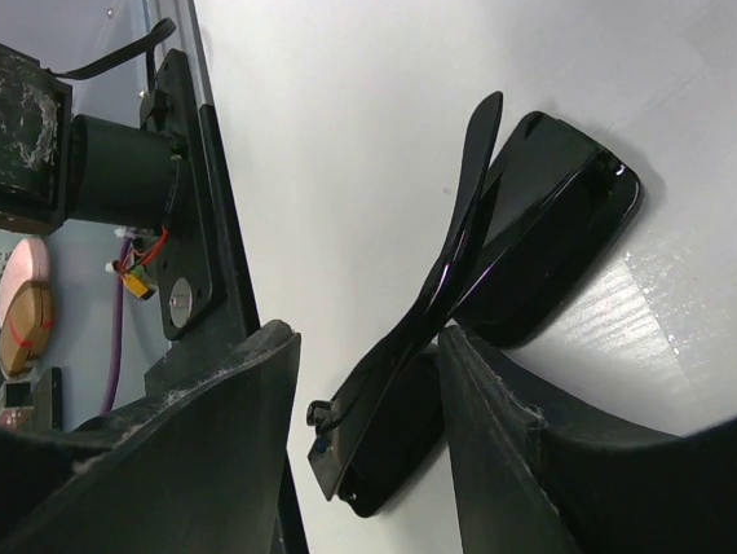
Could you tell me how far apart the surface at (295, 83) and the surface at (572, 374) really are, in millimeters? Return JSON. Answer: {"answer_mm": 190}
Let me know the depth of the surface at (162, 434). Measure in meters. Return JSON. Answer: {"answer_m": 0.068}
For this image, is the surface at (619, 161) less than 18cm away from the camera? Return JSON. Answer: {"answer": true}
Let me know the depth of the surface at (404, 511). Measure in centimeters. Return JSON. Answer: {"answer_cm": 17.7}
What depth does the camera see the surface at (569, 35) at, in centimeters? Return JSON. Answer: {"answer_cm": 14.6}
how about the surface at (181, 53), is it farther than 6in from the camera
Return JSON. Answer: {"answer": true}
